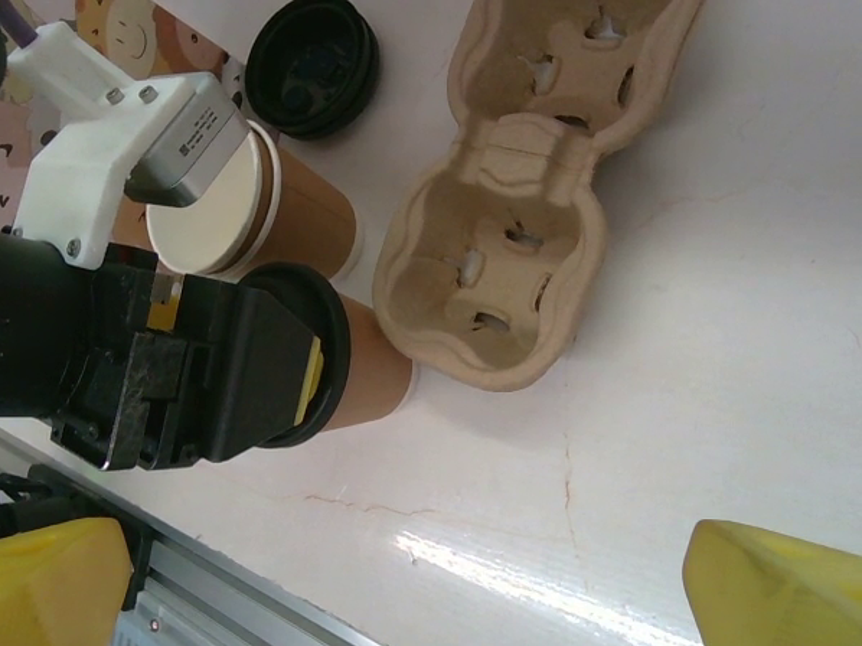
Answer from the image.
Taking leftward in the camera view as positive, is the sideways position of the cup near (x=267, y=209) minus that of the gripper positive or negative?
positive

If you pan a magnifier downward starting at the photo's top edge, which of the cup near (x=267, y=209) or the black lid near (x=312, y=65) does it pass over first?
the black lid

